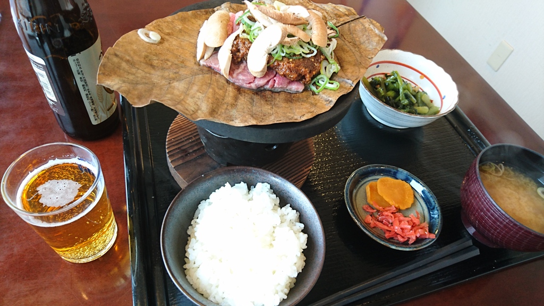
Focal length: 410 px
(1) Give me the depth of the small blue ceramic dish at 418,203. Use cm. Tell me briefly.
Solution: About 40.8 cm from the camera.
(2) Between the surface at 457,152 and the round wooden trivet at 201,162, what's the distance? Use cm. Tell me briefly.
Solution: Estimated: 29.6 cm.
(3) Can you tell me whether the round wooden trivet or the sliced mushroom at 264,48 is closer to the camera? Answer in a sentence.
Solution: The nearer one is the sliced mushroom.
